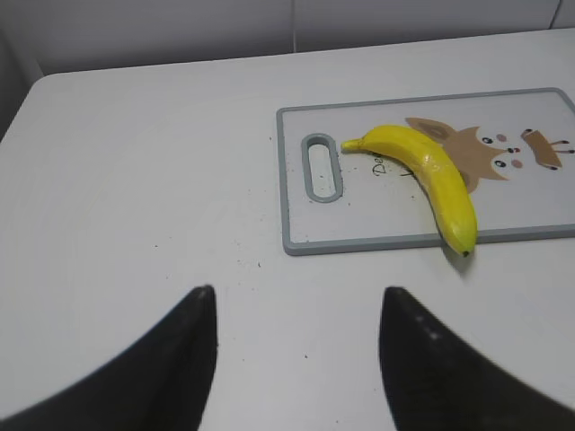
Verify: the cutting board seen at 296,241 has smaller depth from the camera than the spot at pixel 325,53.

yes

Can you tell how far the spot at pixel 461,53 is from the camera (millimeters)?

About 646 millimeters.

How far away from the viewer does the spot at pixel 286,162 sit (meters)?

Around 0.510 meters.

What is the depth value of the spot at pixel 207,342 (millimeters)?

Maybe 107 millimeters.

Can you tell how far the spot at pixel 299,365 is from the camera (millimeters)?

The spot at pixel 299,365 sits about 354 millimeters away.

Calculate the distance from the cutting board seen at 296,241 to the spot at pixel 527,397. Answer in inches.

The distance is about 14.1 inches.

